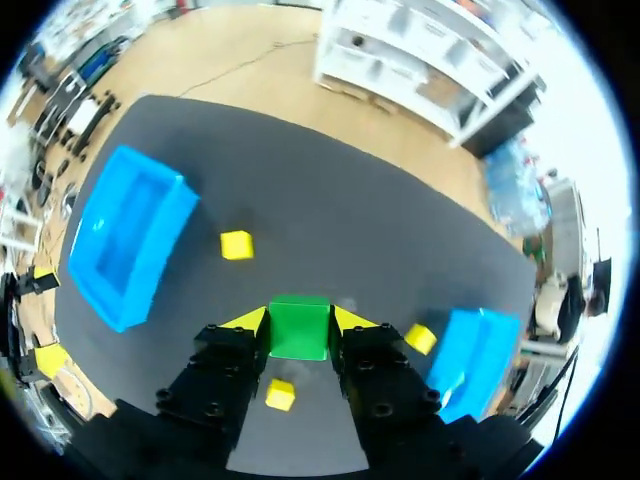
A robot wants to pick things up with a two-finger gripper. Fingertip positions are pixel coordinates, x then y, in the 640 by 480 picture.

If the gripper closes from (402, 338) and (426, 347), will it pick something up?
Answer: Yes

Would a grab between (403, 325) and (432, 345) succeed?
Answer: Yes

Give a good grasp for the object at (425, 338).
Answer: [[409, 354], [427, 321]]

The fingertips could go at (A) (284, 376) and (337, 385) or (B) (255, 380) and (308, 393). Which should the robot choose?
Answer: B

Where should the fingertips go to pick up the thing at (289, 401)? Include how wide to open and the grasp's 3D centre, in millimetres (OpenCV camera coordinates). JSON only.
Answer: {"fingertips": [[261, 386], [299, 397]], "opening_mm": 56, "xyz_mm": [-38, 221, 231]}

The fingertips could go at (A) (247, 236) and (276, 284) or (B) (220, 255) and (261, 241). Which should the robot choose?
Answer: B

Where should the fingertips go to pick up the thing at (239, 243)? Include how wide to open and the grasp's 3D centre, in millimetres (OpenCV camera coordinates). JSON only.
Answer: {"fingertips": [[219, 250], [261, 244]], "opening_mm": 57, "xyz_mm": [-88, 17, 264]}

